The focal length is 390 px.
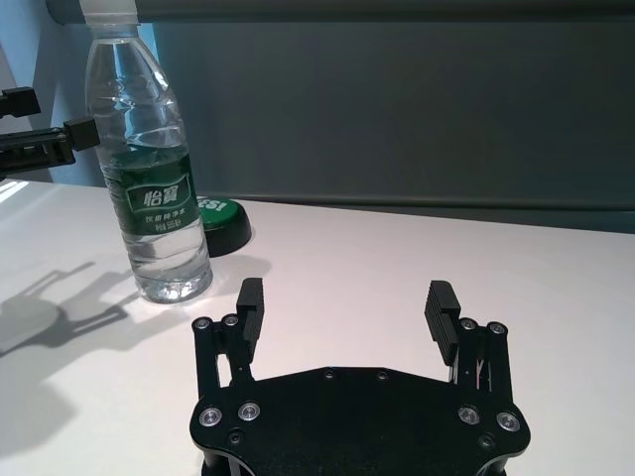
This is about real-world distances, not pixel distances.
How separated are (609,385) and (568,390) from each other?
1.15 inches

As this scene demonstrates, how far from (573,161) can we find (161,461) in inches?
31.74

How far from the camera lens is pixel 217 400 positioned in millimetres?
105

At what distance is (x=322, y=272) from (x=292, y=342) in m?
0.09

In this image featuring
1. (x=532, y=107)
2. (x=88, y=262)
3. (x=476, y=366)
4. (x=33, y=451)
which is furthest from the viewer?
(x=532, y=107)

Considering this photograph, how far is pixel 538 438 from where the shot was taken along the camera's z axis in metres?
0.22

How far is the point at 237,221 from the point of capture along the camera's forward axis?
39.6cm

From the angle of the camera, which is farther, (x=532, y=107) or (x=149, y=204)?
(x=532, y=107)

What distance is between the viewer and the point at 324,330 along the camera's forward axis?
0.30 metres

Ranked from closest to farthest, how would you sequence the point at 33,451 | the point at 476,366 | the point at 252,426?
the point at 252,426, the point at 476,366, the point at 33,451

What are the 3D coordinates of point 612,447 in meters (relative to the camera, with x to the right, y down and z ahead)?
(0.163, 0.114, 0.216)

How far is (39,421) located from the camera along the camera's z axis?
230mm

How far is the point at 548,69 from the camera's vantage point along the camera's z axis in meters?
0.65

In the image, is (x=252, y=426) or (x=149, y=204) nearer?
(x=252, y=426)

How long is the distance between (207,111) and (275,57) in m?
0.21

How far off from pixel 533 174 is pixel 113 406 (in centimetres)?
77.4

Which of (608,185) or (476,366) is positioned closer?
(476,366)

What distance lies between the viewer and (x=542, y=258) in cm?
38.2

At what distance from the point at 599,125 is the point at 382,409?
797 mm

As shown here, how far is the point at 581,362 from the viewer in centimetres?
26.8

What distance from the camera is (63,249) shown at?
1.311 feet

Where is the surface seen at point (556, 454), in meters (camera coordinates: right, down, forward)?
(0.129, 0.116, 0.212)

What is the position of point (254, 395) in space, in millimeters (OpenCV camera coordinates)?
(-18, 41, 106)
